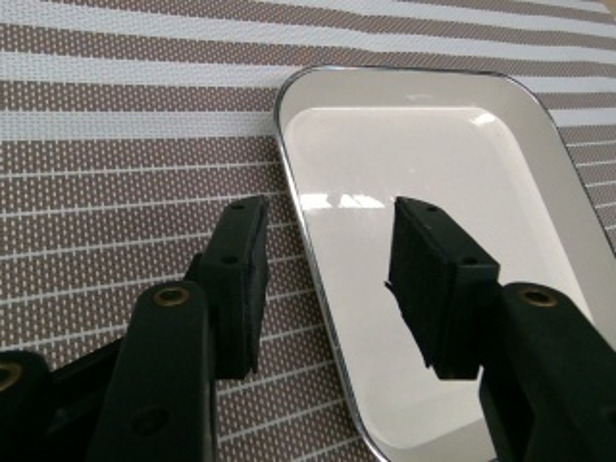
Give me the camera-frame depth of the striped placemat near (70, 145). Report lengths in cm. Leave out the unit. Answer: 13.3
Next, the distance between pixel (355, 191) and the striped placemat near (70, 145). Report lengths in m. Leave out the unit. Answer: 0.102
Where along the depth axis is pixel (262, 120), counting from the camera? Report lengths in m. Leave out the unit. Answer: 0.165
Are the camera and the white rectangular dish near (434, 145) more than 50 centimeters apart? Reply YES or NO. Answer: NO
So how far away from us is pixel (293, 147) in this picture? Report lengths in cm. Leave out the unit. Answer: 16.4
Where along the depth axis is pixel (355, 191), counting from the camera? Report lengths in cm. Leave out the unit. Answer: 16.8
